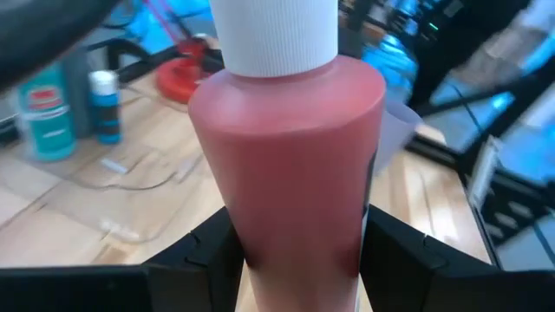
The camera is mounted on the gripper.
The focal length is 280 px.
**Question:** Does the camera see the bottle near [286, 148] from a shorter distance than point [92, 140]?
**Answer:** yes

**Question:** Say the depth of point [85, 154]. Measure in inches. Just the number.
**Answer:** 15.3

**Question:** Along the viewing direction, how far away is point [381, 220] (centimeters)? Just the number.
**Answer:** 8.6

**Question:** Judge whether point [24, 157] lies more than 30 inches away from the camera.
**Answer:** no

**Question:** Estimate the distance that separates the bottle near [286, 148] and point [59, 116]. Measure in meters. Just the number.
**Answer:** 0.385

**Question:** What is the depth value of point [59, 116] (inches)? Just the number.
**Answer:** 13.1

